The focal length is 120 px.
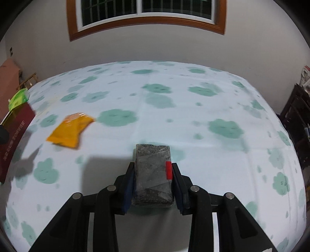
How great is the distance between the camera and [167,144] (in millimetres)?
156

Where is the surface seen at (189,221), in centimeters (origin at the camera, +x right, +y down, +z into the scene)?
(3.8, 8.9, 9.3)

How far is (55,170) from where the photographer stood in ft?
0.409

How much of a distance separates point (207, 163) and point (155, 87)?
0.198 m

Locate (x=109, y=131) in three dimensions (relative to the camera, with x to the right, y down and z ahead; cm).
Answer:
(-6.4, -0.3, 17.1)

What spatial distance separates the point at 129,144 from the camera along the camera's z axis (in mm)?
156

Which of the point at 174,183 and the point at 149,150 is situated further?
the point at 149,150

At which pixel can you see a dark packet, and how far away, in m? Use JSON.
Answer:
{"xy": [152, 174], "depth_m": 0.098}

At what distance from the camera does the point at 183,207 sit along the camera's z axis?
6.5 centimetres

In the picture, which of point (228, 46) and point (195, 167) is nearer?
point (195, 167)

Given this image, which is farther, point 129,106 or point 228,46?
point 228,46

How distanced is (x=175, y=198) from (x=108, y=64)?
20.41 inches

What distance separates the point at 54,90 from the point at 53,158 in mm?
331

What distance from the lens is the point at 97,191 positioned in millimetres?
113

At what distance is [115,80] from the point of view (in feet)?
0.963

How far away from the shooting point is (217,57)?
2.675ft

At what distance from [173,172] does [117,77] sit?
313 mm

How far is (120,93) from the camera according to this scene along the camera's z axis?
24.3 centimetres
